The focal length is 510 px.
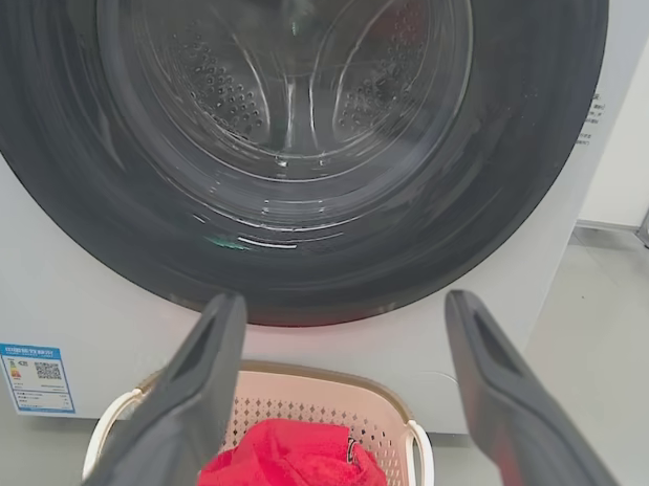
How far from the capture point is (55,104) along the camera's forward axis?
34.7 cm

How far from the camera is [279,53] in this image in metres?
0.374

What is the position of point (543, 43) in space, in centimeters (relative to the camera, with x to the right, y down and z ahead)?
(14.1, -12.9, 32.7)

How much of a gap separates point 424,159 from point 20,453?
515 mm

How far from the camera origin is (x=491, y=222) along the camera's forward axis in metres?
0.377

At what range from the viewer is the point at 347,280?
40.2cm

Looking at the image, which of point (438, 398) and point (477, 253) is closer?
point (477, 253)

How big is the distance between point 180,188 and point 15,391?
319 millimetres

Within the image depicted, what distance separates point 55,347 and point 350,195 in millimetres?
320

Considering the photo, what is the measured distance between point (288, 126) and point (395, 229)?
0.368 feet

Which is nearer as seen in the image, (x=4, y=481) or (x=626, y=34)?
(x=626, y=34)

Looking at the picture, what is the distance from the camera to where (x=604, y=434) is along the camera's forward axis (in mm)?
689

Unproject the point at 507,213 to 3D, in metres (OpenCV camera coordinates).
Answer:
(0.135, -0.022, 0.374)

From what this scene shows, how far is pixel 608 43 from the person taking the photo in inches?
13.75

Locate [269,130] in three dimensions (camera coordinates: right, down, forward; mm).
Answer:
(-40, -85, 388)

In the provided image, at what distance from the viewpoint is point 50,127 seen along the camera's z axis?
0.352m

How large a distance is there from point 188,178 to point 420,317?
240 mm

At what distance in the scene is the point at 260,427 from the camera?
0.468 m

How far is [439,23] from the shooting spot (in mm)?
349

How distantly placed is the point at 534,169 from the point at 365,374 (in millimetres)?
264

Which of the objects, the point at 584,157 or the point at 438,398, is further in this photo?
the point at 438,398
